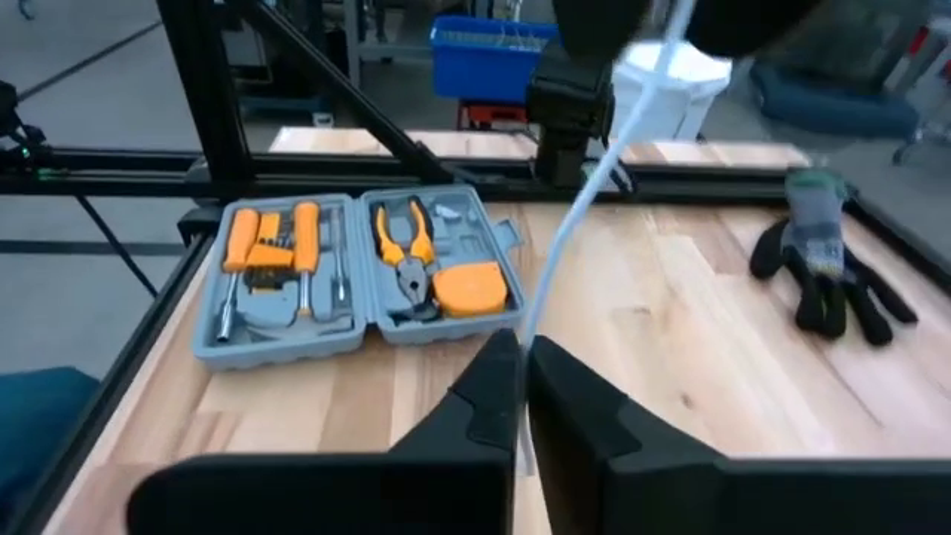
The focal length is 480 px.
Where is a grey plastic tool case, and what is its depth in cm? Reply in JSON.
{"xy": [470, 240], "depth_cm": 45.9}
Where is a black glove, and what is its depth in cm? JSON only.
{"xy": [829, 292], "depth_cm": 43.6}
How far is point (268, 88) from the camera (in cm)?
224.6
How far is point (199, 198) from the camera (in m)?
0.51
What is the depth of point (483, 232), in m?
0.46
